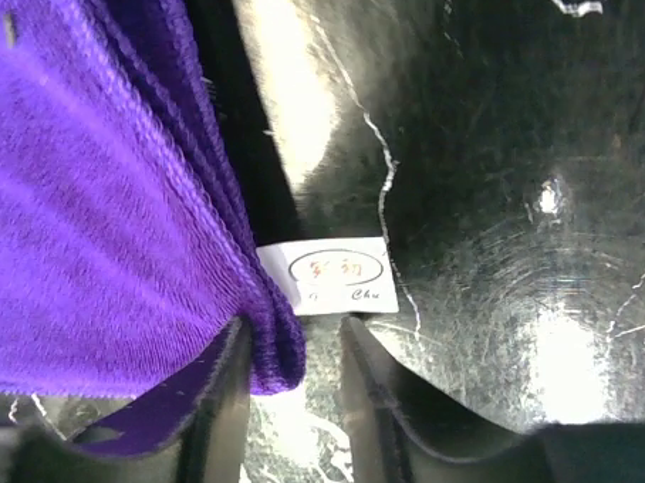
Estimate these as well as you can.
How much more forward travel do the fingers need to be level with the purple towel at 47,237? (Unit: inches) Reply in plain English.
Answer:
Roughly 1.0 in ahead of the tips.
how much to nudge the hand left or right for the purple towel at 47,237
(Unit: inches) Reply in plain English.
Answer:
Something like 2.8 in left.
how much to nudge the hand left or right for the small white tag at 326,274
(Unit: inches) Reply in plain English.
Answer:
That's 0.3 in right.
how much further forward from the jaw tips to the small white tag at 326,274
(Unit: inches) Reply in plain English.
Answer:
0.4 in along the approach axis.
